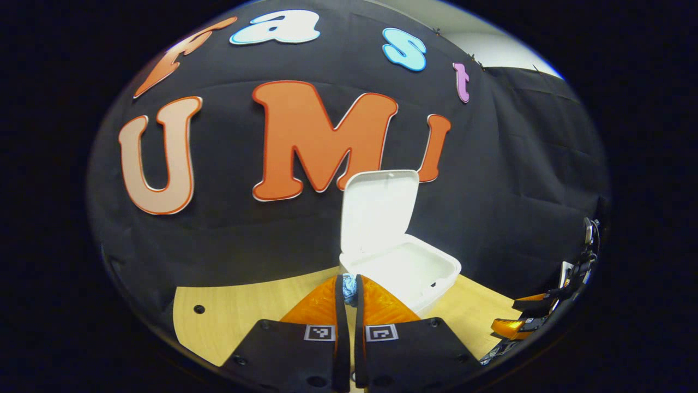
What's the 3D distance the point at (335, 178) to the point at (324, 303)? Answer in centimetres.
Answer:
37.5
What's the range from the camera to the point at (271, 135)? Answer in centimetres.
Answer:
30.9
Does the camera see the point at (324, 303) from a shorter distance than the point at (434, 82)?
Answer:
Yes.
